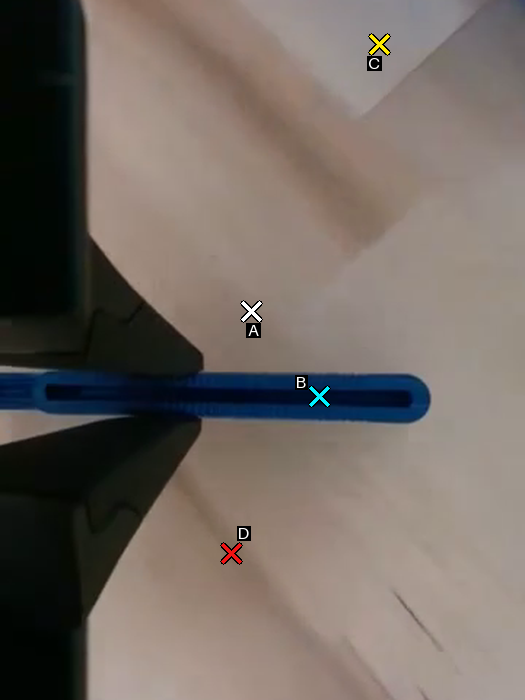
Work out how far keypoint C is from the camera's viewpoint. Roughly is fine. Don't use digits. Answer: twelve centimetres
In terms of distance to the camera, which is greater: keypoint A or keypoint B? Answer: keypoint A
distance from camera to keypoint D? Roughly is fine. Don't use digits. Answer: twelve centimetres
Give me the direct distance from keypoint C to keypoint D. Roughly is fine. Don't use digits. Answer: fourteen centimetres
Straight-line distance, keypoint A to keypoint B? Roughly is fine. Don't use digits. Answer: three centimetres
